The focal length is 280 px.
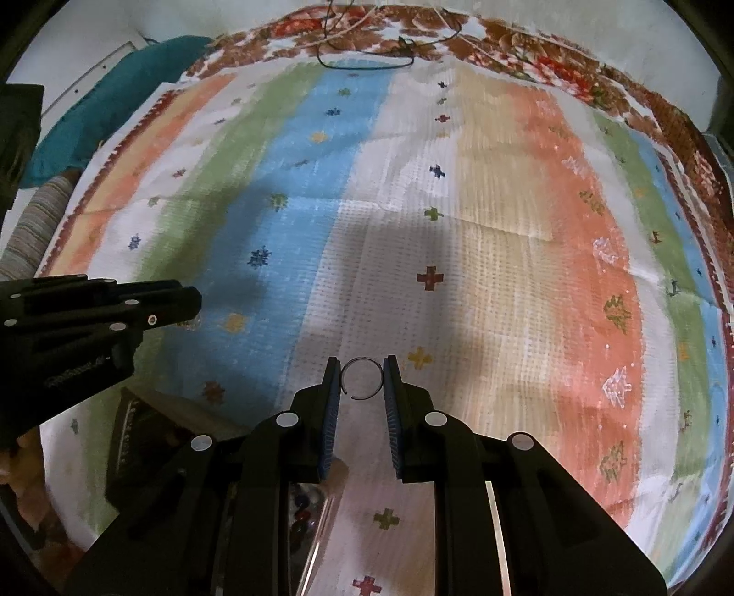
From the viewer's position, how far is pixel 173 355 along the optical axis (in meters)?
0.19

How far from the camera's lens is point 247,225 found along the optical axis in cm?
24.0

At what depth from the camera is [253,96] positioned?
1.156 feet

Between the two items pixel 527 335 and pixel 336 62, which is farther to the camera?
pixel 336 62

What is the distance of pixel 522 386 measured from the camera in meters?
0.17

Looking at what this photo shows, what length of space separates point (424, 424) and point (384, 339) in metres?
0.12

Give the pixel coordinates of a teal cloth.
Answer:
[115, 92]

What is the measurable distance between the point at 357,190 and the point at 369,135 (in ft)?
0.32

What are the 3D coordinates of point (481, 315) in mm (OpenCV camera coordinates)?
(82, 11, 190)

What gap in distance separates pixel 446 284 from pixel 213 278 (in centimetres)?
19.3

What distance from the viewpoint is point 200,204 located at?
0.26 meters

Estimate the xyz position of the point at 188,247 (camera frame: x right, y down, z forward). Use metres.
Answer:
(-0.175, -0.051, 0.236)

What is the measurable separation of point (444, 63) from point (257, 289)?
50.2cm

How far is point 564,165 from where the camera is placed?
0.844 ft

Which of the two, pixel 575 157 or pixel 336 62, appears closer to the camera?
pixel 575 157

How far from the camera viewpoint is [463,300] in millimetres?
194

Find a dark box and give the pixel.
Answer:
[142,440]

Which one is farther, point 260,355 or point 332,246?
point 332,246

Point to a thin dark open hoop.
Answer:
[363, 378]

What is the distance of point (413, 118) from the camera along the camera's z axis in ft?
0.95
